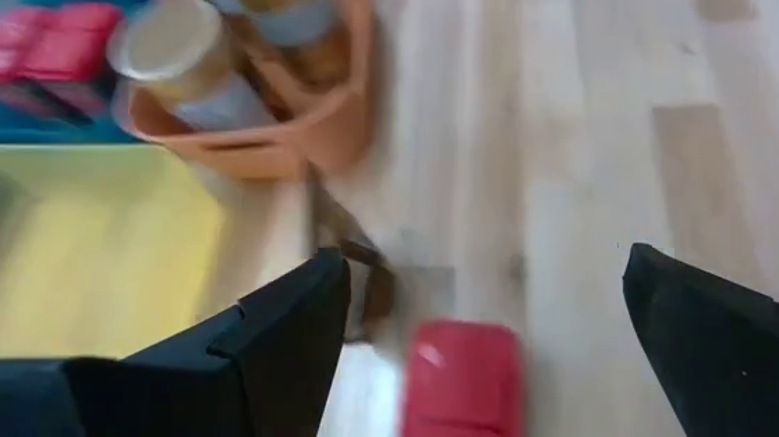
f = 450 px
Should a stitched panorama frame go on the left or right edge to reveal more space on the red lid at (64, 59)'s side of the gripper? Left.
With respect to the red lid at (64, 59), does a leftward slide of the gripper in the camera image move it toward it or away from it? Toward it.
